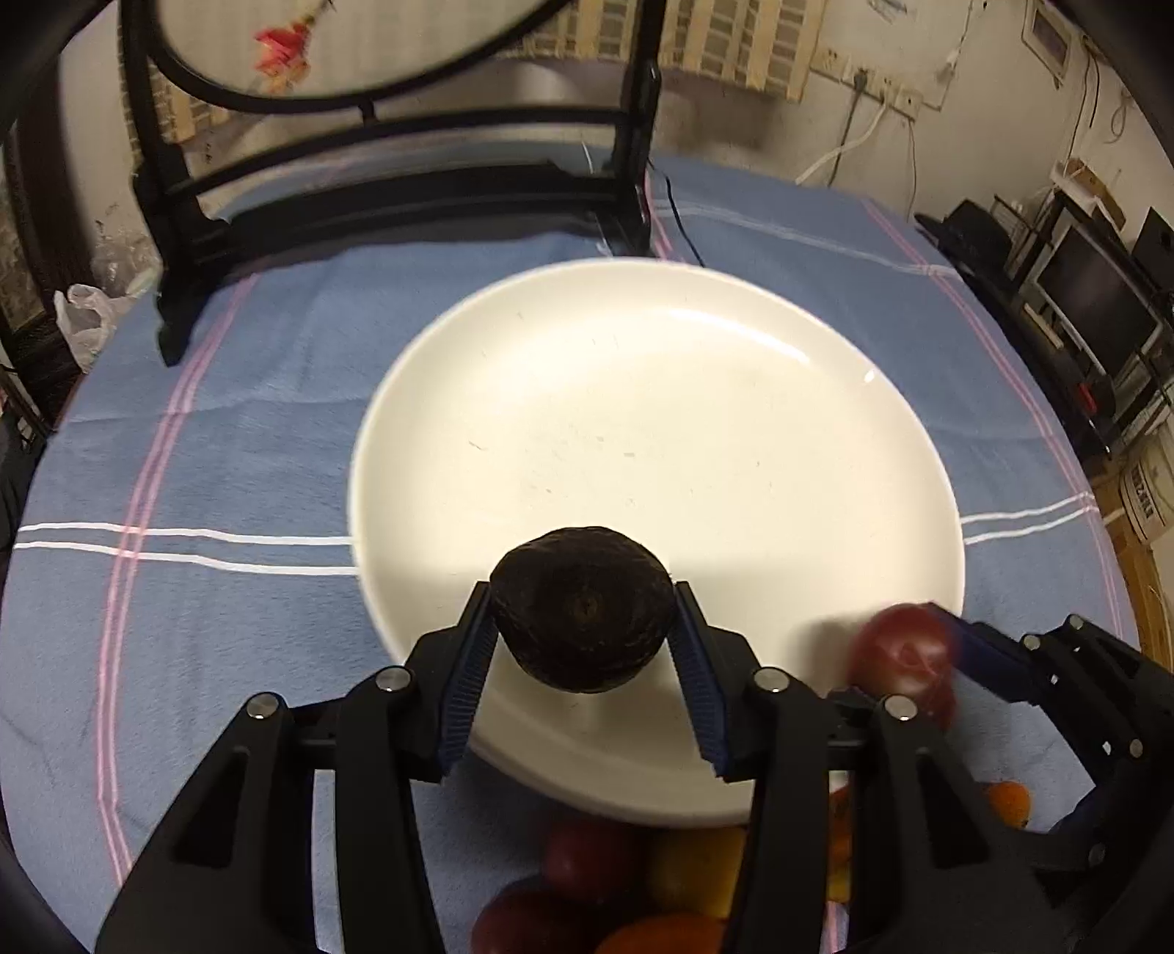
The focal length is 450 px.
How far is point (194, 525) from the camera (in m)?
0.16
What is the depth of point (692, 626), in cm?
9.8
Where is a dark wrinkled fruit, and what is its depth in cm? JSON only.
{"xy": [585, 607], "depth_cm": 10.3}
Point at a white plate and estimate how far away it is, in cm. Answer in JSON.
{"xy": [679, 409], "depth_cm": 21.0}
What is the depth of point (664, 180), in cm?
37.2
